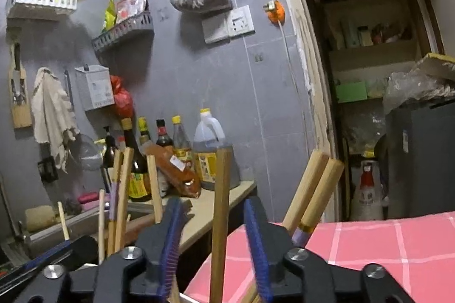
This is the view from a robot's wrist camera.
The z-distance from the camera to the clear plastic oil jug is 80.0 centimetres.
